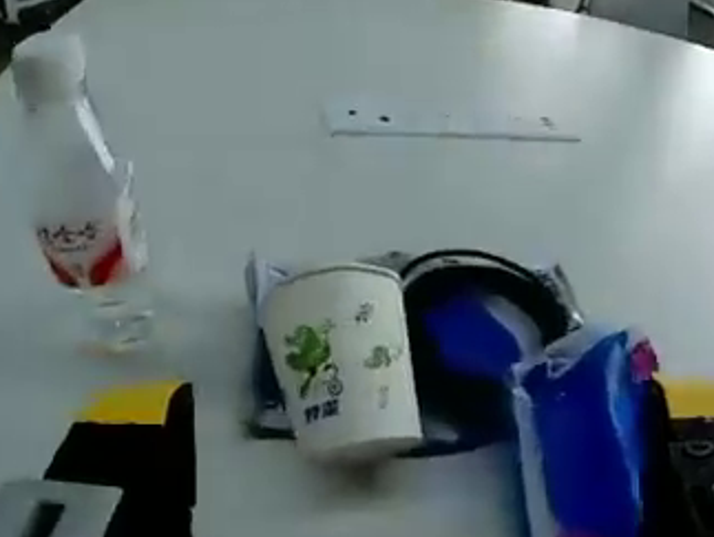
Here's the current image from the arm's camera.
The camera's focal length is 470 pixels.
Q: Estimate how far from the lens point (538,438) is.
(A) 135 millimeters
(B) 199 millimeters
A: (B) 199 millimeters
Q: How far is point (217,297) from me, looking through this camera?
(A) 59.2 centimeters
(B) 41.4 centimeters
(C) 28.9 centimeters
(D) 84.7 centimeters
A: (C) 28.9 centimeters
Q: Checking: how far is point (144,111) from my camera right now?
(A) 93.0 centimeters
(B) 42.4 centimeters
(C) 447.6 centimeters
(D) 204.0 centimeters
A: (B) 42.4 centimeters
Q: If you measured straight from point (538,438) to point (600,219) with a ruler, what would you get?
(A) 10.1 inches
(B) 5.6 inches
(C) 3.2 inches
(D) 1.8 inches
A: (A) 10.1 inches
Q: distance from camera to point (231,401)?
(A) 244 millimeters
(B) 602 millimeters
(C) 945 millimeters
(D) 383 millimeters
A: (A) 244 millimeters
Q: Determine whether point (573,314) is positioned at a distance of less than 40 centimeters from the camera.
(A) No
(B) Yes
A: (B) Yes
